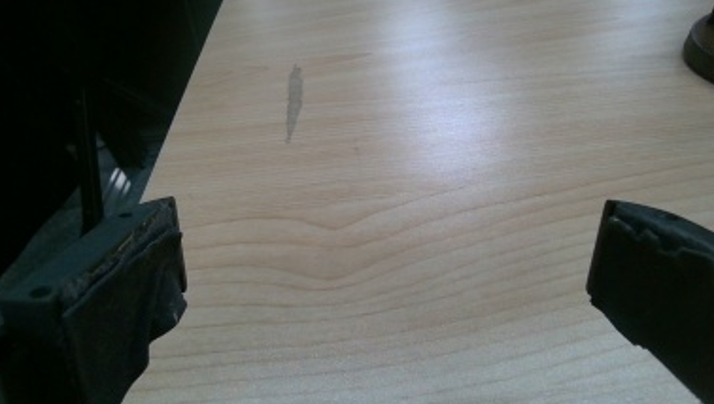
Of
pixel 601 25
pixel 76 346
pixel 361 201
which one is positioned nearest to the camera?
pixel 76 346

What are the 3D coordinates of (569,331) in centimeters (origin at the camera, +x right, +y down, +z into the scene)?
(6.6, 4.0, 12.8)

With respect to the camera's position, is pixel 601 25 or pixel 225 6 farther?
pixel 225 6

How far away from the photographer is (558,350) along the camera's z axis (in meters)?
0.12

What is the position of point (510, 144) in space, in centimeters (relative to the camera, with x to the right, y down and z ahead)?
(7.4, -2.8, 19.9)

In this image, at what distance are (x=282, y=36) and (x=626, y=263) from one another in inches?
11.94

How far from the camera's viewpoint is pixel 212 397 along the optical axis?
122 millimetres

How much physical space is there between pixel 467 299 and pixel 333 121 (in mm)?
127

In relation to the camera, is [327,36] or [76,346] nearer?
[76,346]

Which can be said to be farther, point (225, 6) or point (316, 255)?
point (225, 6)

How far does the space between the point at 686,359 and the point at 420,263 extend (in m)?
0.09

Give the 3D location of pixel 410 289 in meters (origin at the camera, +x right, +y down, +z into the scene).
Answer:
(0.019, 0.031, 0.144)

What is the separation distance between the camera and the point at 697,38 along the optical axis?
234 millimetres

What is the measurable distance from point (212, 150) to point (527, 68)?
0.19 metres

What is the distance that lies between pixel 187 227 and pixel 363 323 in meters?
0.09

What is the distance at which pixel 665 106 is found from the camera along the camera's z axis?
211 mm

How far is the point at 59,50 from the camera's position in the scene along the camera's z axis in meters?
1.00

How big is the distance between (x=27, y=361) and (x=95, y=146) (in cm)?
128.7

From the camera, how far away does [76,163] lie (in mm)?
1090

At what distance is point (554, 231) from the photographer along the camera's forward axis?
0.16 m

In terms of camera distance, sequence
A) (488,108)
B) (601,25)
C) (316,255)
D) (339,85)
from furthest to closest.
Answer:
(601,25) > (339,85) > (488,108) > (316,255)

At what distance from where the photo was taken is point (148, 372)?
12.8 centimetres

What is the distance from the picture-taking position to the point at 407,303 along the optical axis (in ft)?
0.46
